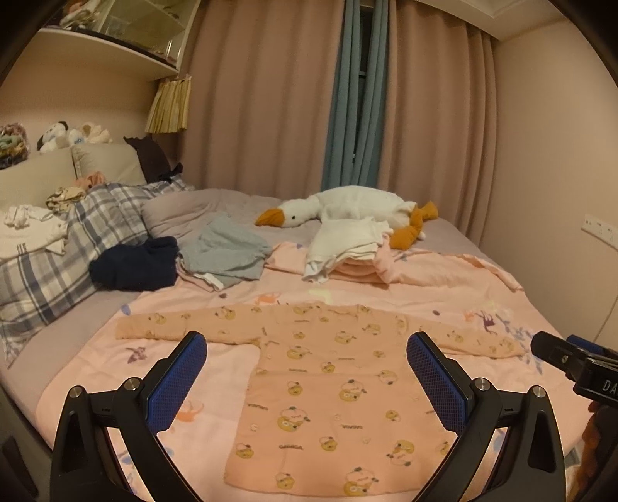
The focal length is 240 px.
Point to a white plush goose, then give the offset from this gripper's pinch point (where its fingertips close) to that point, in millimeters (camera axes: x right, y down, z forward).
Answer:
[347,208], offset (171, -273, 871)

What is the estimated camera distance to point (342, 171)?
138.2cm

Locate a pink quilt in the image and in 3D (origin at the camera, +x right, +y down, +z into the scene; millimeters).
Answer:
(436, 293), at (424, 98, 699)

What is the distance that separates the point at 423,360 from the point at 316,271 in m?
0.630

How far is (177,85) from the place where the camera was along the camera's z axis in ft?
3.431

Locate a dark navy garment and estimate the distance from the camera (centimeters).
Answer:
(135, 263), 54.9 centimeters

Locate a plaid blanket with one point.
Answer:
(54, 278)

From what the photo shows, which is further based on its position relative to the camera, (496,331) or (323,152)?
(323,152)

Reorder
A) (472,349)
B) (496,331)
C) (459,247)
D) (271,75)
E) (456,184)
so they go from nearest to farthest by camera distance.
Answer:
(472,349) → (496,331) → (459,247) → (271,75) → (456,184)

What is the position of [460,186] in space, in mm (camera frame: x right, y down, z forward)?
(1047, -529, 1327)

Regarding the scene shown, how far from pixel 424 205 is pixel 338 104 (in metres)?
0.853

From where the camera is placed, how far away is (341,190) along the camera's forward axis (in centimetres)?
109.0

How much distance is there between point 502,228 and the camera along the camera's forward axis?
120.5cm

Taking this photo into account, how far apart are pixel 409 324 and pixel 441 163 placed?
125.2 centimetres

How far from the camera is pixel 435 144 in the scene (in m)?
1.235

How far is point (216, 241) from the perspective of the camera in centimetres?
72.5

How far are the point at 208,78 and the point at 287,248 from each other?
1383mm

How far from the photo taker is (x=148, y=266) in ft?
1.845

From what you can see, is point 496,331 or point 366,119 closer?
point 496,331

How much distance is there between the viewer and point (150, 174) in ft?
3.424

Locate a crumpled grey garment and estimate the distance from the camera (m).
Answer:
(224,251), 0.707 m

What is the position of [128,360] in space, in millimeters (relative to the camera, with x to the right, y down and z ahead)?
(-351, 189, 333)
